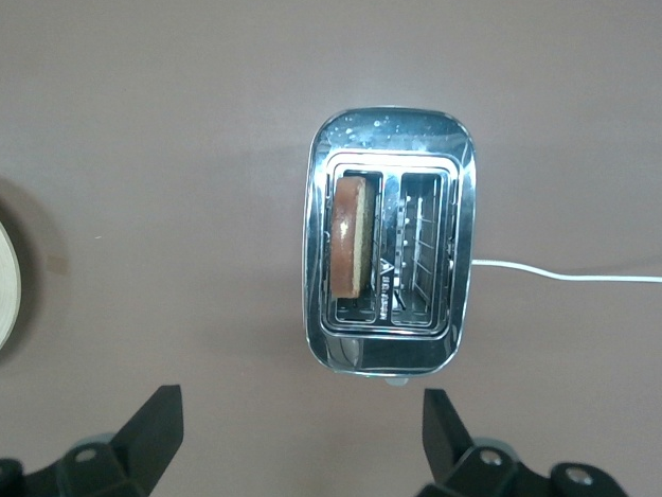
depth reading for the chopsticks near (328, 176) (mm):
Not found.
measured depth of the point at (522, 364) (mm):
570
